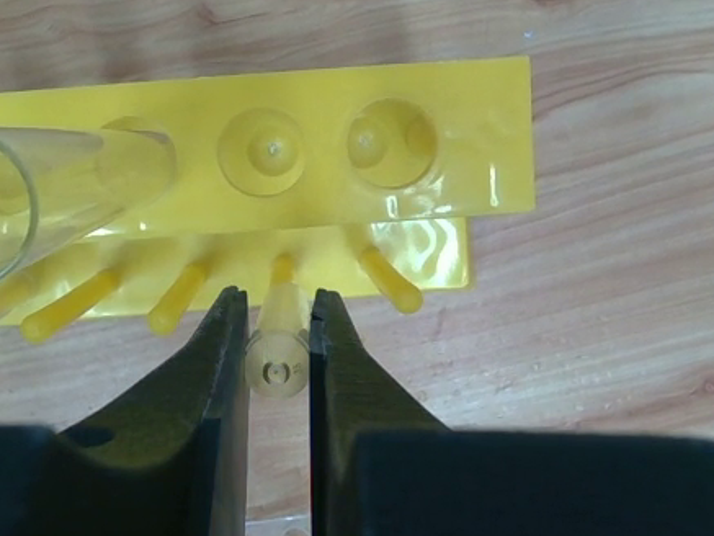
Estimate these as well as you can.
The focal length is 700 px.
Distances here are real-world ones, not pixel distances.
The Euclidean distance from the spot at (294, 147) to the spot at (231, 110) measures 1.8 cm.
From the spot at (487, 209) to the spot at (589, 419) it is 14.7 cm.
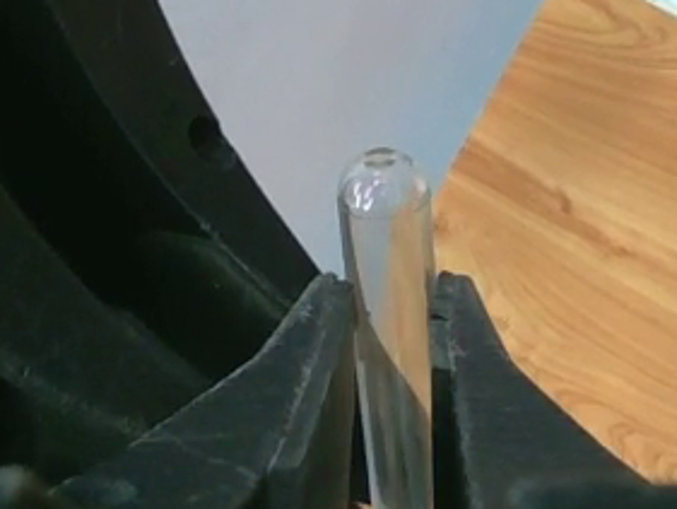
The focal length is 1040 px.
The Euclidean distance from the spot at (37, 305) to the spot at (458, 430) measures 7.4 cm.
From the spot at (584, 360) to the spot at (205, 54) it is 29.0 cm.
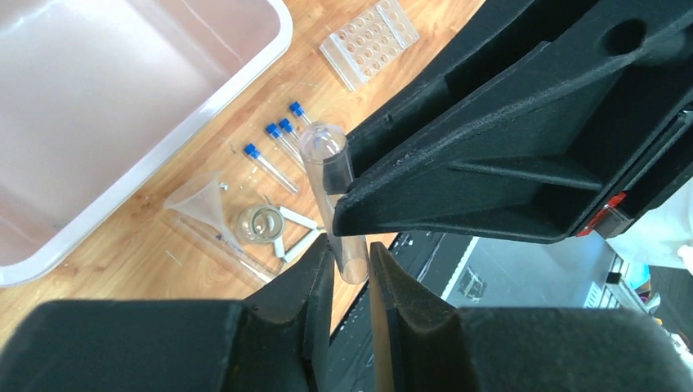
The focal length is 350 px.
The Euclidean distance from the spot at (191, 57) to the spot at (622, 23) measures 41.5 cm.
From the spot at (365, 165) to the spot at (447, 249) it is 48.3 cm.
